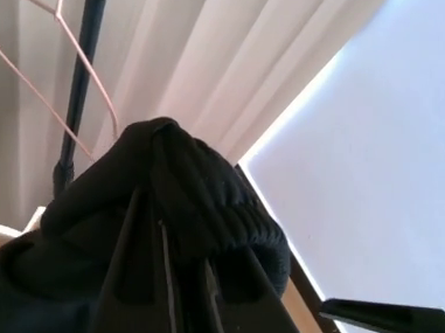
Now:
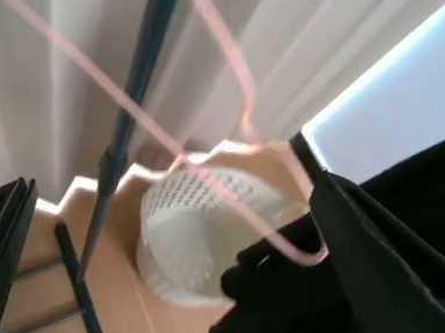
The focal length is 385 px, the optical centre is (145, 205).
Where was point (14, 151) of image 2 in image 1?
out of view
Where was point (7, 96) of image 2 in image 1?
out of view
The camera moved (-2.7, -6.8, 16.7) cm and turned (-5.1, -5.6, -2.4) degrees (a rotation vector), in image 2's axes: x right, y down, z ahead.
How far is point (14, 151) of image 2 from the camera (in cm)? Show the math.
Match in image 1: out of view, so can't triangulate
Depth by eye ≈ 95.8 cm
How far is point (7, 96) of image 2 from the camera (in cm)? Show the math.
Match in image 1: out of view, so can't triangulate
Depth by eye ≈ 74.4 cm
